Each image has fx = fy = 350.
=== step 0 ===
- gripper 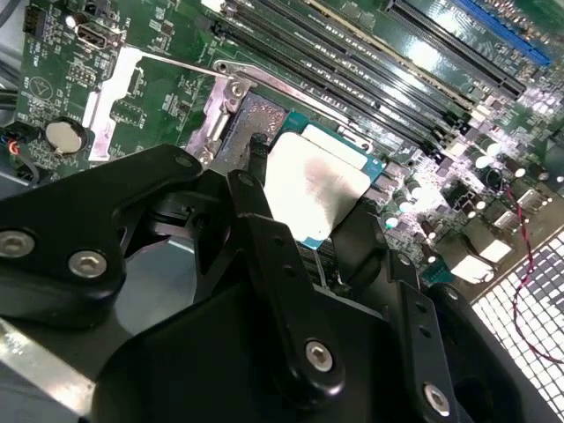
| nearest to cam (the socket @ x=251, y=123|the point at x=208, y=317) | point at x=208, y=317 |
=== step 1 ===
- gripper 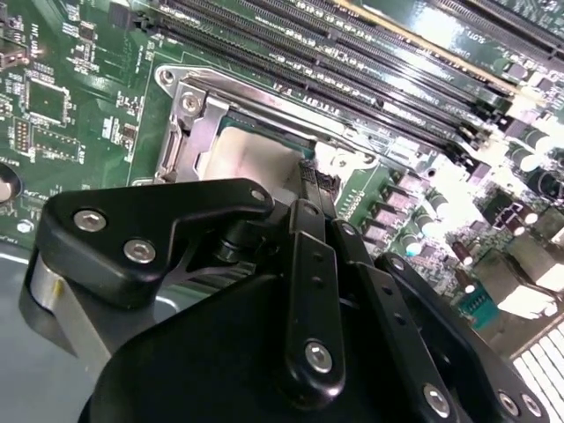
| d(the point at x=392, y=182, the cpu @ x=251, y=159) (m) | 0.069 |
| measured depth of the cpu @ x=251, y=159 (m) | 0.154 |
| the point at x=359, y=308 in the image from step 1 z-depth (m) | 0.090 |
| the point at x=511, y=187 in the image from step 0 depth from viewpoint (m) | 0.220 |
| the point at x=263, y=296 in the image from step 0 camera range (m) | 0.071 |
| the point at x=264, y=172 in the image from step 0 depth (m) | 0.125 |
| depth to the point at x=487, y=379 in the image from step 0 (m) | 0.087 |
